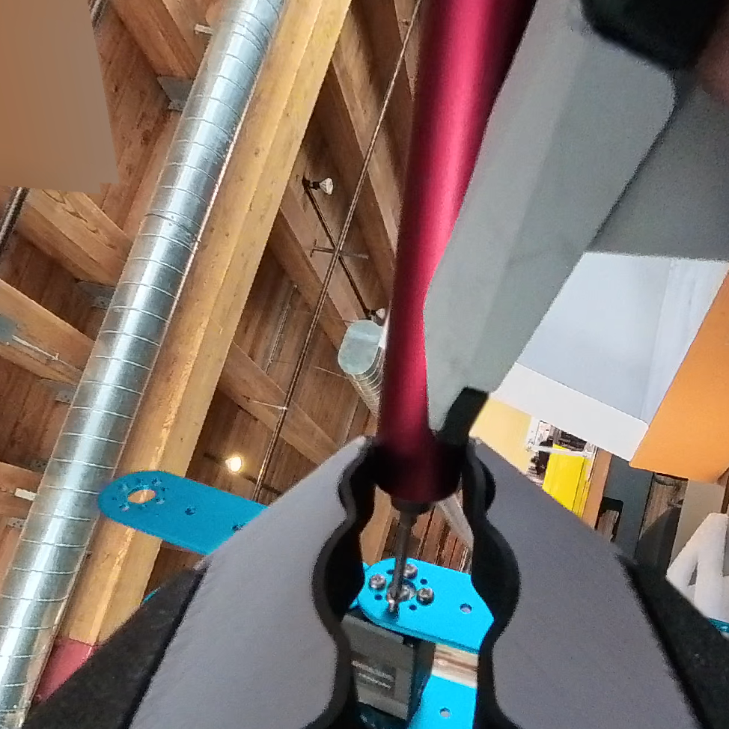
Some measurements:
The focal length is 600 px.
the depth at the spot at (x=343, y=555)?
Approximately 3.8 inches.
Range to the spot at (x=687, y=309)?
Approximately 25.4 inches.
Need depth of the spot at (x=53, y=586) from the camera.
Approximately 100.9 inches.
How far from the camera would you say the spot at (x=45, y=280) is?
Approximately 127.5 inches.
